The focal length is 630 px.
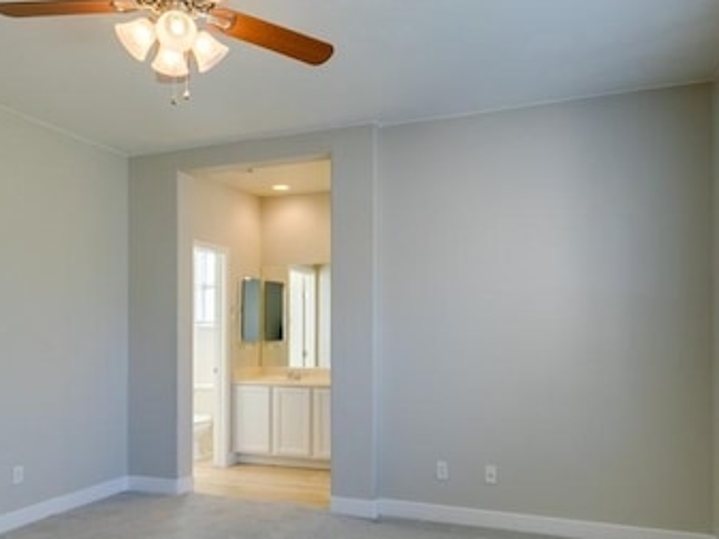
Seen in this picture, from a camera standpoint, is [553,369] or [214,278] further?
[214,278]

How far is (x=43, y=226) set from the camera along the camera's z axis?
4.47 m

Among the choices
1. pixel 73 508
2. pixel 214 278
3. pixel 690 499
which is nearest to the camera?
pixel 690 499

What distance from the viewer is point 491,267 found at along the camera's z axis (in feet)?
14.2

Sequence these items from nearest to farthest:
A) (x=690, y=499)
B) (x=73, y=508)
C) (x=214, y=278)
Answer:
1. (x=690, y=499)
2. (x=73, y=508)
3. (x=214, y=278)

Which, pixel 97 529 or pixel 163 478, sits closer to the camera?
pixel 97 529

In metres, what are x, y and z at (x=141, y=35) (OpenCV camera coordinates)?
(-0.82, -0.87, 2.43)

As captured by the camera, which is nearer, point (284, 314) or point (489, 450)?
point (489, 450)

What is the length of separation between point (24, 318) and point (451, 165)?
3.14 m

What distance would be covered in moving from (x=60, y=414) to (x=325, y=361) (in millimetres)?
2868

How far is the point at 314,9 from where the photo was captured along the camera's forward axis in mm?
2995

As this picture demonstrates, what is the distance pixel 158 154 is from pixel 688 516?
464 cm

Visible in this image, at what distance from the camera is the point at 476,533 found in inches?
159

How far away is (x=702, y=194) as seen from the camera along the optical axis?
12.9 ft

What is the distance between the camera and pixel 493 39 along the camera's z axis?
3.35 meters

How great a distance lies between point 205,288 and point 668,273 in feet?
14.9

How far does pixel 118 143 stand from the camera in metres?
5.05

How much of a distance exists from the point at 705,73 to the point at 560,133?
83 cm

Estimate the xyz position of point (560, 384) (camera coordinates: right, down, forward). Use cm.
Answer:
(129, 76, 411)

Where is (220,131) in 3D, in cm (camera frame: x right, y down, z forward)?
(-104, -101, 476)

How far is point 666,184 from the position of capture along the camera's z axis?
4.00 m

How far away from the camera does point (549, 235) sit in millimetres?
4224

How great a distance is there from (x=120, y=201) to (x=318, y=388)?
2.48 meters
